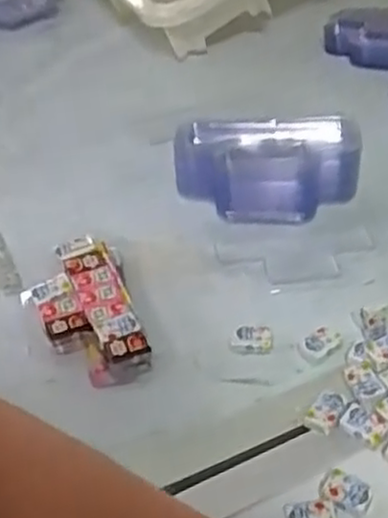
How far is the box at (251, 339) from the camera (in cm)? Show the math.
Edge pixels: (230, 339), (273, 339)
Real size ≈ 2.7 cm
Size in pixels = 273 − 230 = 43 px
Focal length ≈ 740 px
Distance = focal length × real size ÷ size in pixels = 740 × 2.7 ÷ 43 = 46.5 cm
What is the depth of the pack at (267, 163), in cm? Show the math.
Edge pixels: (175, 175), (359, 168)
Real size ≈ 14.3 cm
Size in pixels = √((359 − 175)² + (175 − 168)²) = 184 px
Distance = focal length × real size ÷ size in pixels = 740 × 14.3 ÷ 184 = 57.5 cm
